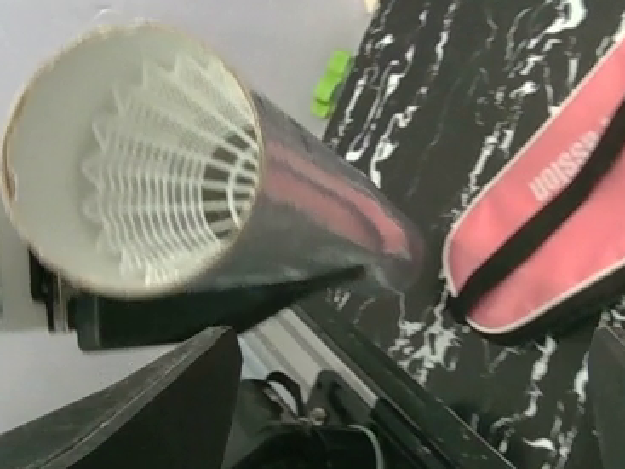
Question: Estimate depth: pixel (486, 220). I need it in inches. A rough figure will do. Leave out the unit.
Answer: 20

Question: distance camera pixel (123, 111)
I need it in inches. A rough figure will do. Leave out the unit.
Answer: 8

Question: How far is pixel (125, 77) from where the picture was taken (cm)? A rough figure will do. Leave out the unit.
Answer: 19

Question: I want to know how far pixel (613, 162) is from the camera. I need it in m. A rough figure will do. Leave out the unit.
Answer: 0.43

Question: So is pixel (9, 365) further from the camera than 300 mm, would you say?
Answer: Yep

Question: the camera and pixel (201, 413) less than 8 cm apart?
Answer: Nope

